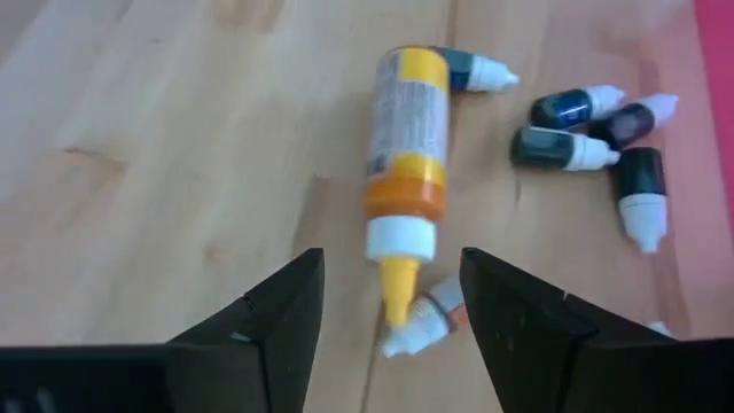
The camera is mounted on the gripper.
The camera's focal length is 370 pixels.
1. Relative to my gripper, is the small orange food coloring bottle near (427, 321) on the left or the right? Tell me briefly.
Right, I think.
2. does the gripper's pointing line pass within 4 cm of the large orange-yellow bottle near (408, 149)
yes
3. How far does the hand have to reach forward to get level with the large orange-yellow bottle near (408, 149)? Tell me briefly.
About 5.4 cm.
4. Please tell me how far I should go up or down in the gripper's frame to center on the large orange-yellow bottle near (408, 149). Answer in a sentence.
The gripper should go 2.4 cm up.
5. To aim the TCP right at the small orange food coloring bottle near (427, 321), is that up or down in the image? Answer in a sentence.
It's down.
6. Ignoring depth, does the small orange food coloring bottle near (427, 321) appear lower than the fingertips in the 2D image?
Yes.
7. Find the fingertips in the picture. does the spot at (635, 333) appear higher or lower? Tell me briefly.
In the picture, the spot at (635, 333) appears lower than the fingertips.
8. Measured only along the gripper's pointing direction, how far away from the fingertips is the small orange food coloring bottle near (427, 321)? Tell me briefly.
Approx. 2.4 cm.
